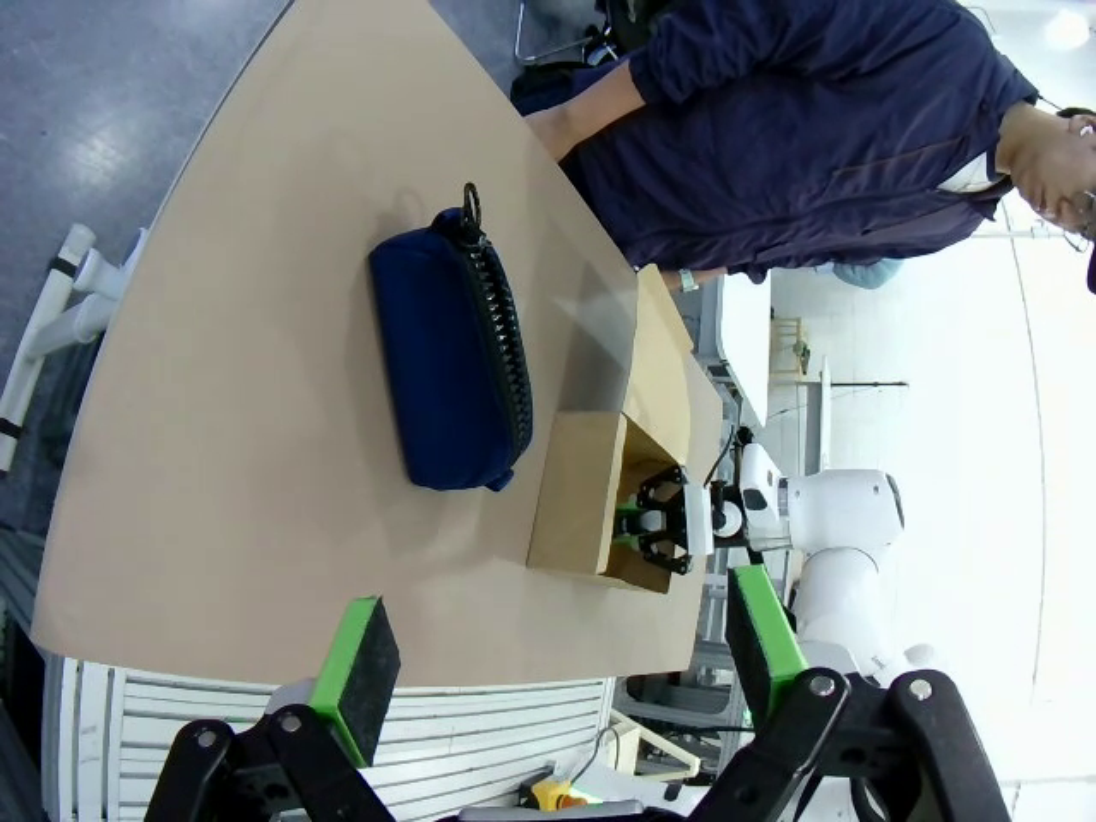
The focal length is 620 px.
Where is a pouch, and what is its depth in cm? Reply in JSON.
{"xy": [451, 355], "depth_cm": 46.0}
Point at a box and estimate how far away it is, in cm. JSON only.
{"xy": [593, 497], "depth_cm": 65.7}
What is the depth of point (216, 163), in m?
0.337
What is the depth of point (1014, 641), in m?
3.098
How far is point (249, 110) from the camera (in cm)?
35.5
